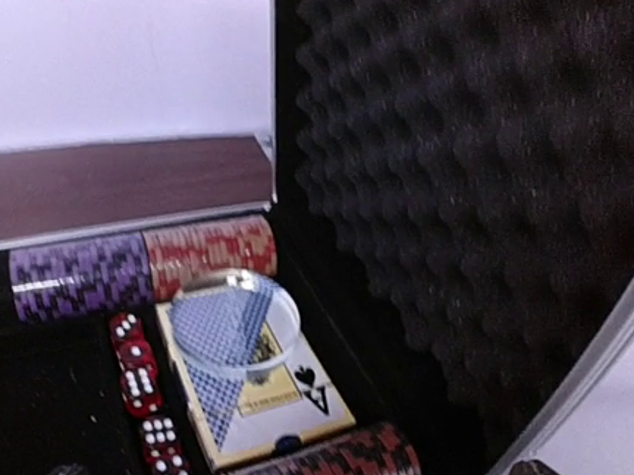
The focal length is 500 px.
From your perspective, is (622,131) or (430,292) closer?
(622,131)

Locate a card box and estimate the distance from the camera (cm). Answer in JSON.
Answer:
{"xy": [257, 393], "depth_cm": 20.6}

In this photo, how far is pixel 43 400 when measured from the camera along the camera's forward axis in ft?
0.62

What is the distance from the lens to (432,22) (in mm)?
151

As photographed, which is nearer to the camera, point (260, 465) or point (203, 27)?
point (260, 465)

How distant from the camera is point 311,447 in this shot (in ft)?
0.59

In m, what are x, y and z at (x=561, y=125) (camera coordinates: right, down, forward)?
(0.063, -0.029, 0.116)

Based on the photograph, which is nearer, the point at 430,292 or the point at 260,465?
the point at 260,465

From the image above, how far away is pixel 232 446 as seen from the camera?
18.5cm

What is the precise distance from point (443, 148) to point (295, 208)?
13.5 cm

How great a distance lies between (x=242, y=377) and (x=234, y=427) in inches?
0.96

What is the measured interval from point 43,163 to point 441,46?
32.5 centimetres

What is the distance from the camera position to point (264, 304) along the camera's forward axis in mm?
239

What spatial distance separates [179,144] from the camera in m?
0.40

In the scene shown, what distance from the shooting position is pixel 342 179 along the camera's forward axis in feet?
0.79

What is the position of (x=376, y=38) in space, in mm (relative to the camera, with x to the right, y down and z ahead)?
(23, -77, 182)

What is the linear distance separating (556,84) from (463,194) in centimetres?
5.6

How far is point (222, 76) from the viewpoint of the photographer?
0.43 meters
